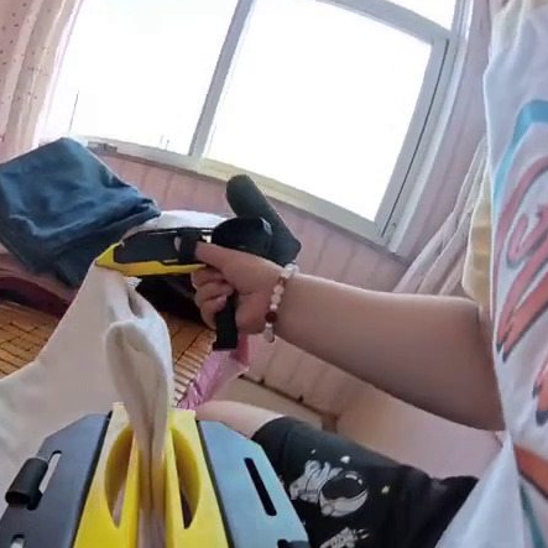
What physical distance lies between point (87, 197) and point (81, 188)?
0.024m

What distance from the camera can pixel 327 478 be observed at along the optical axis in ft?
0.849

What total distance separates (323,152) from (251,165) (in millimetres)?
350

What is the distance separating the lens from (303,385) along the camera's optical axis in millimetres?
1762

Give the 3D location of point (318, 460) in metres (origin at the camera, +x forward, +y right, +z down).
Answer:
(0.279, 0.047, 0.156)

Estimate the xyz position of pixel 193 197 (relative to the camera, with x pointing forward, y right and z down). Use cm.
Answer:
(166.7, -35.7, -37.3)

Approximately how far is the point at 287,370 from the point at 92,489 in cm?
174.9

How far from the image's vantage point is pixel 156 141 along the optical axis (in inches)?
69.63

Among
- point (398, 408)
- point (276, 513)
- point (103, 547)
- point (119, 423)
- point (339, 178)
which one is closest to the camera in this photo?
point (103, 547)

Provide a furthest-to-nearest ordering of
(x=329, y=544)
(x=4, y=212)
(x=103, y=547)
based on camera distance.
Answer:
(x=4, y=212), (x=329, y=544), (x=103, y=547)

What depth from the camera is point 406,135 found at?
1709 millimetres

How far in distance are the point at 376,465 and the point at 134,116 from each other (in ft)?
6.408

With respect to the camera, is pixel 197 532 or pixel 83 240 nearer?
pixel 197 532

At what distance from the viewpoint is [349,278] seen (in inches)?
66.78

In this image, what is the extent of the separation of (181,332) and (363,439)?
1101 millimetres

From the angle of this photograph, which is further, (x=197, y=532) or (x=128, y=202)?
(x=128, y=202)

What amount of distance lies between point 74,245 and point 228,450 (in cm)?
53.3

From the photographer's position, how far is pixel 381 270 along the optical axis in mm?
1668

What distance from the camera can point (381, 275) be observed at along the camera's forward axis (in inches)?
65.75

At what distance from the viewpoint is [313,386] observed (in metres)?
1.758

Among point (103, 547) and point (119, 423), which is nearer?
point (103, 547)

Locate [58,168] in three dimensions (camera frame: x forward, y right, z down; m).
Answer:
(0.574, -0.371, -0.224)

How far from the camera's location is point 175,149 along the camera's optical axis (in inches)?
69.73
